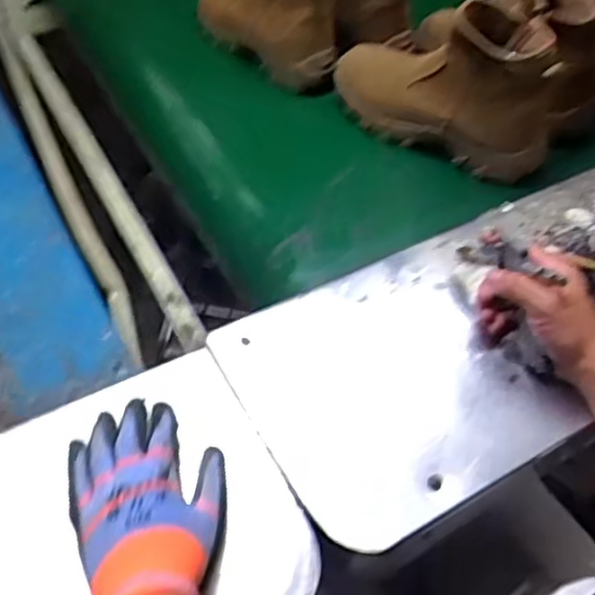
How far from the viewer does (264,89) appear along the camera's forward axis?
0.927 meters

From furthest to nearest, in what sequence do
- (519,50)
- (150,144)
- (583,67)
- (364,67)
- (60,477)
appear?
(150,144) → (364,67) → (583,67) → (519,50) → (60,477)

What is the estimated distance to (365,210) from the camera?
2.813 feet

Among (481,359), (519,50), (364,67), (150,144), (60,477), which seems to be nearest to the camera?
(60,477)

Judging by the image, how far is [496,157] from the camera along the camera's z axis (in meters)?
0.804

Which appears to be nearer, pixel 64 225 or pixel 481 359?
pixel 481 359

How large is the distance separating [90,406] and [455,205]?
480mm

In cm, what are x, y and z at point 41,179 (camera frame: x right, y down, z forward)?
(-29.4, -13.6, 83.0)

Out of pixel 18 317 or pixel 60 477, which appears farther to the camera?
pixel 18 317

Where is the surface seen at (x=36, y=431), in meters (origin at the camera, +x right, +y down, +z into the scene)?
(-0.207, 0.106, 0.585)

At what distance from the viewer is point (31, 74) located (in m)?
1.111

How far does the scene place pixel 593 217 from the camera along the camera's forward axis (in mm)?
732

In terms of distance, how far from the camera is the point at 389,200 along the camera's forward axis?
848 millimetres

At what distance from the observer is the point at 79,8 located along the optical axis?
1212 millimetres

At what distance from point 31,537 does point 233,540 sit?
0.157 m

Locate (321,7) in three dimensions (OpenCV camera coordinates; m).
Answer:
(0.029, -0.349, 0.843)

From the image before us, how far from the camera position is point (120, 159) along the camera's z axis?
1.008 metres

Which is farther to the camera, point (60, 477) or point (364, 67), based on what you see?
point (364, 67)

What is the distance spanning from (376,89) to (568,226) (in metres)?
0.282

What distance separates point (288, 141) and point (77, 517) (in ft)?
1.663

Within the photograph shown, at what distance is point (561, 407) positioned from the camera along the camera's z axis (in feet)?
1.975

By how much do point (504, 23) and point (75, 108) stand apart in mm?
631

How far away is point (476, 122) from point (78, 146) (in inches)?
22.46
